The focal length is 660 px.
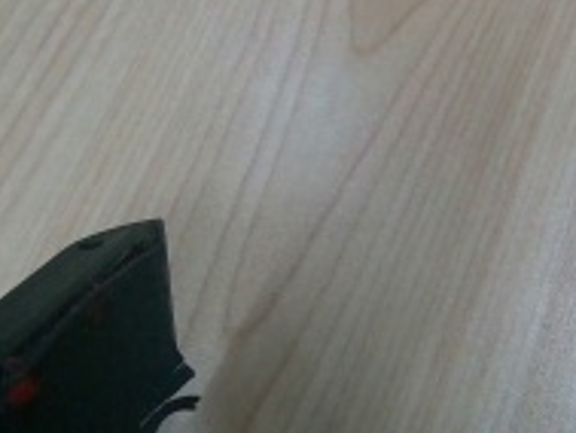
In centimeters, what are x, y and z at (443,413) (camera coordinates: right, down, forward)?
(2.4, 3.1, 9.9)

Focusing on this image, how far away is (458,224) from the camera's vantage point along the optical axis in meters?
0.111

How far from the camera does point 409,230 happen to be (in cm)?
11.2

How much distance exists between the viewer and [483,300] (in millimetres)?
105

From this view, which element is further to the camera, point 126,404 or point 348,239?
point 348,239

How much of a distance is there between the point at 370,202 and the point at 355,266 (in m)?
0.012

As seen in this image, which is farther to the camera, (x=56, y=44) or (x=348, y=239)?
(x=56, y=44)

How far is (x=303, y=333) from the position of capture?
0.358ft

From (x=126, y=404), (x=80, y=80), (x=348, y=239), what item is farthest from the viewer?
(x=80, y=80)

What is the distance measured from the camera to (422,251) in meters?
0.110

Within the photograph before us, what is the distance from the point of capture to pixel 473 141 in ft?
0.382

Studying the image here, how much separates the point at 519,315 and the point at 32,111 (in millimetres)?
100

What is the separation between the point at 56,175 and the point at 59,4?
4.1 centimetres

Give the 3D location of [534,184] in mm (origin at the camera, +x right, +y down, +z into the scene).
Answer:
(43, -6, 111)

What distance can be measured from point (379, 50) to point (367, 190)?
0.030 metres

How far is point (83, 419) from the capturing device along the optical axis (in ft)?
0.247

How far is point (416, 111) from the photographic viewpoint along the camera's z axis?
12.1 cm

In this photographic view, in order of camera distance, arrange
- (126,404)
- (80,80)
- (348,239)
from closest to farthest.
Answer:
(126,404) → (348,239) → (80,80)

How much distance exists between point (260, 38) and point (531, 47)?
0.053m

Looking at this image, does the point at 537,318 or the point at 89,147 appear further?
the point at 89,147

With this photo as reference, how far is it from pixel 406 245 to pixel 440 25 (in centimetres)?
4.6

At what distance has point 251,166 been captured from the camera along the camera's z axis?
0.405ft

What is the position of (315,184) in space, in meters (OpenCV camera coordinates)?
(0.005, -0.006, 0.119)
